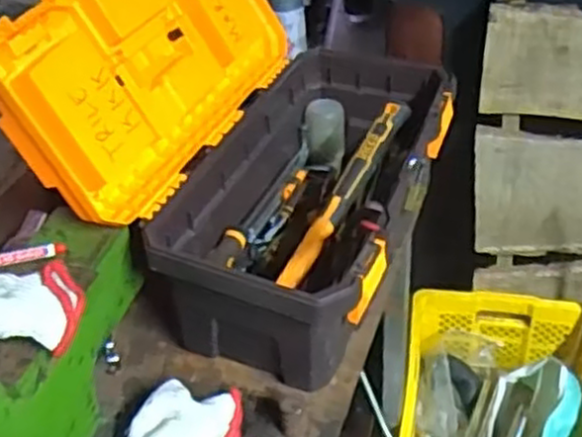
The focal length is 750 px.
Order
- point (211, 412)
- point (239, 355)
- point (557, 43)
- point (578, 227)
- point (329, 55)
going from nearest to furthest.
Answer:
point (211, 412) < point (239, 355) < point (329, 55) < point (557, 43) < point (578, 227)

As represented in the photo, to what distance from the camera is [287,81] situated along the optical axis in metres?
0.947

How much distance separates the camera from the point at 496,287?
1.437 metres

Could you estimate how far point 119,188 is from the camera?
0.737 meters

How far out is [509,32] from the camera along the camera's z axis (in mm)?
1218

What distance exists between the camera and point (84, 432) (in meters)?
0.685

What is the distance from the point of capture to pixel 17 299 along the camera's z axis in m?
0.577

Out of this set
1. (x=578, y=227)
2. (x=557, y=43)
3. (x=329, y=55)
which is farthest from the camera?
(x=578, y=227)

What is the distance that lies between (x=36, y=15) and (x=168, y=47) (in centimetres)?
18.9

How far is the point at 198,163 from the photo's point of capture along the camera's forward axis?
2.552ft

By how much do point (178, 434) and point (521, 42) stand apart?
0.874m

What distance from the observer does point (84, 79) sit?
0.701 metres

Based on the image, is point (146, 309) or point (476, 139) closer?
point (146, 309)

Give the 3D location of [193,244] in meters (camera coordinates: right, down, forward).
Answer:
(-0.100, 0.027, 0.764)

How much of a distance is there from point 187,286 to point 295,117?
1.096 ft

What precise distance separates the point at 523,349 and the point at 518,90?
1.648 ft

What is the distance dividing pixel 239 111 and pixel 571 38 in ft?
2.059

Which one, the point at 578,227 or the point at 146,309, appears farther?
the point at 578,227

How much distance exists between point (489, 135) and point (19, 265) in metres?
0.901

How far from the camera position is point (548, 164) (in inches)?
52.02

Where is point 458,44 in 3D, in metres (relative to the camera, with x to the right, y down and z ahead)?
(0.294, -0.305, 1.331)

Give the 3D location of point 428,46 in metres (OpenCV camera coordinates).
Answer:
(0.289, -0.364, 1.603)
